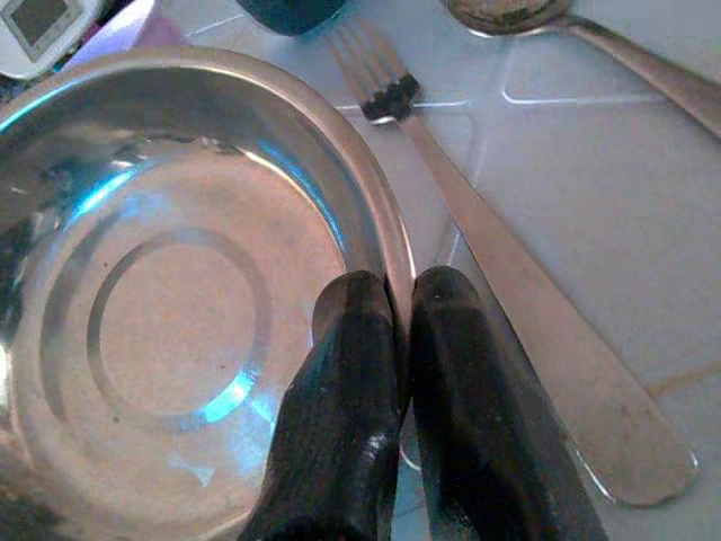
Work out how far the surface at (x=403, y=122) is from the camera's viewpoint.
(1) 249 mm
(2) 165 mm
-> 2
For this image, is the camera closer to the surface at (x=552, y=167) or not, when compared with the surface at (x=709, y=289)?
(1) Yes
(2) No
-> 2
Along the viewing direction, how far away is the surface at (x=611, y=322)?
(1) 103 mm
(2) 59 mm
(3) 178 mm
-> 1
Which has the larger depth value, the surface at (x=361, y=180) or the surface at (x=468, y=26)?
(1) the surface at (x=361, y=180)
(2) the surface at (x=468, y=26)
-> 2
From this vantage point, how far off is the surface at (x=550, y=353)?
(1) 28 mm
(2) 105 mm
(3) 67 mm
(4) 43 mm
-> 2
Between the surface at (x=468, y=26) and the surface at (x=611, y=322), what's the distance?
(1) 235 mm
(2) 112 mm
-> 2
